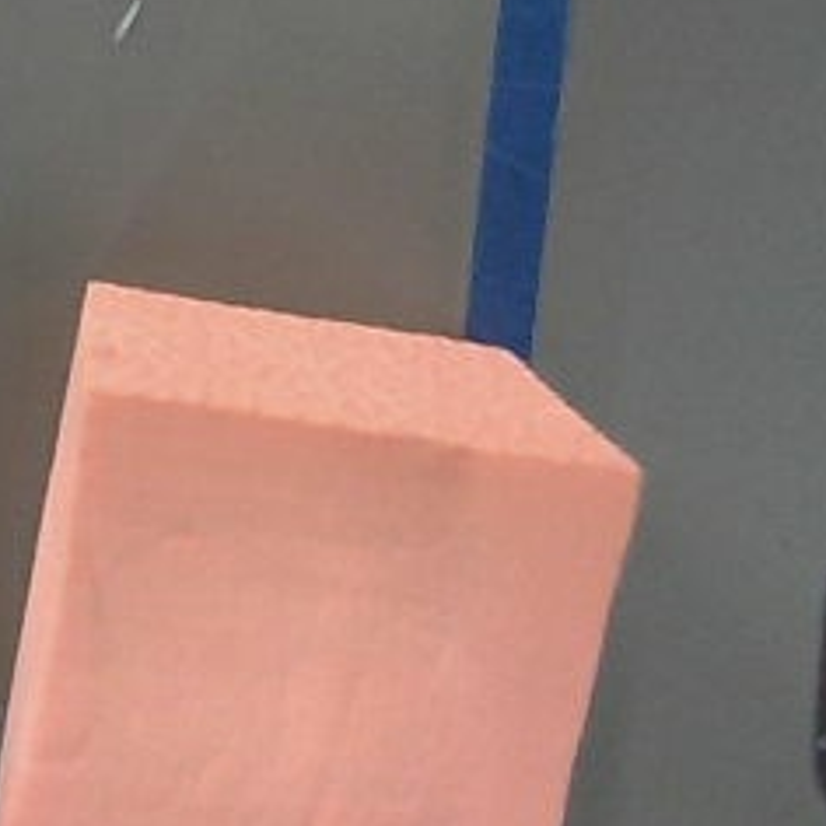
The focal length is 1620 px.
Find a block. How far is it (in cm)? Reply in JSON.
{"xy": [330, 565], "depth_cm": 14.7}
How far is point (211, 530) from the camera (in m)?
0.146
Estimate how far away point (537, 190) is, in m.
0.214
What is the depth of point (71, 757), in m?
0.147
